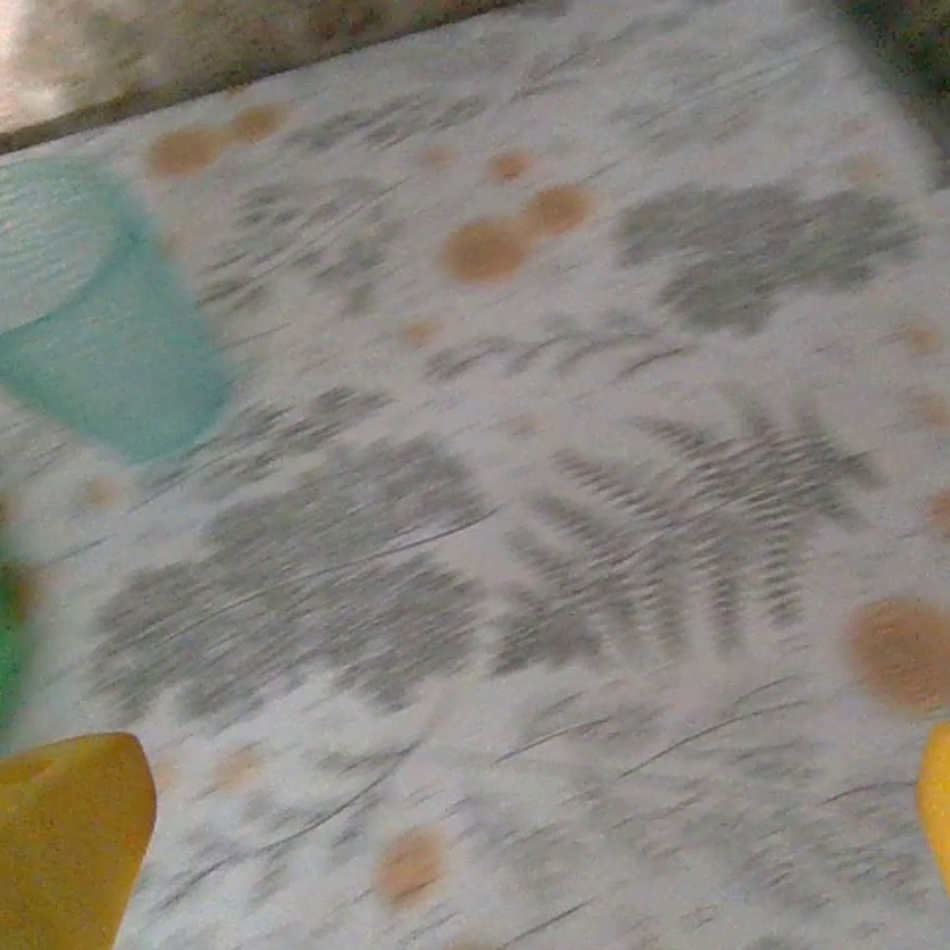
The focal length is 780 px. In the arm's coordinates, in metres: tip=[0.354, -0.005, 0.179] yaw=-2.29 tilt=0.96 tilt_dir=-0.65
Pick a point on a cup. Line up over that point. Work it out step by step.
Cup: pixel (66, 307)
Spot straight below the gripper: (585, 854)
Gap right in the picture ≈ -0.144 m
Gap up in the picture ≈ 0.144 m
Picture right, in the arm's axes = (cos(yaw), sin(yaw)) = (cos(-2.29), sin(-2.29)) = (-0.659, -0.752)
Picture up, in the arm's axes = (-sin(yaw), cos(yaw)) = (0.752, -0.659)
Move = gap right × picture right + gap up × picture up = -0.144 × (-0.659, -0.752) + 0.144 × (0.752, -0.659) = (0.203, 0.013) m
Target = tip + move = (0.354, -0.005) + (0.203, 0.013) = (0.557, 0.008) m
Length of the move = √(0.203² + 0.013²) = 0.203 m
Lined up already (within 0.02 m)? 0.203 ≥ 0.02, so no
